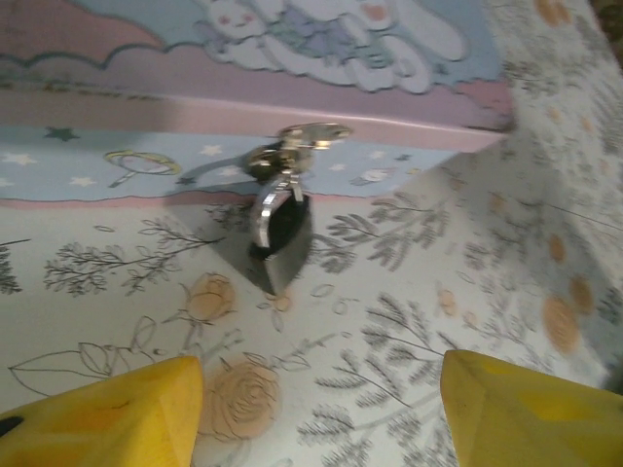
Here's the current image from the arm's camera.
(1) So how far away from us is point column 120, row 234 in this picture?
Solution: Its depth is about 13.2 cm.
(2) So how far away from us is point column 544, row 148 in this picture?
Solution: Its depth is about 30.6 cm.
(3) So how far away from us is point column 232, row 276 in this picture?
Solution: Its depth is about 14.8 cm.
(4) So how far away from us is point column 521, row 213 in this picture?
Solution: Its depth is about 26.3 cm.
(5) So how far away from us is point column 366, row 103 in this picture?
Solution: Its depth is about 10.3 cm.
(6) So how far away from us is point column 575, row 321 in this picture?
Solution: Its depth is about 26.1 cm.
